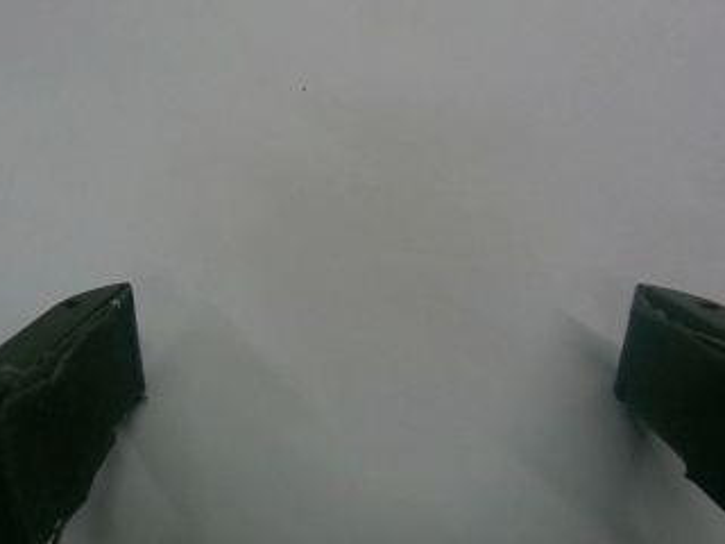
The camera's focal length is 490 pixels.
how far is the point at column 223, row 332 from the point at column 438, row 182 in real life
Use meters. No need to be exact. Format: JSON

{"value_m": 0.07}

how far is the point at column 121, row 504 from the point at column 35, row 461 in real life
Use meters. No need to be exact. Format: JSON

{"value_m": 0.05}

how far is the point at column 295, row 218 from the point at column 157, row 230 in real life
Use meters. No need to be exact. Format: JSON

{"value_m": 0.04}

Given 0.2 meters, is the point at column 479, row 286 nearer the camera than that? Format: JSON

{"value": true}

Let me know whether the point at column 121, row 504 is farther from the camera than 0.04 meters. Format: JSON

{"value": true}

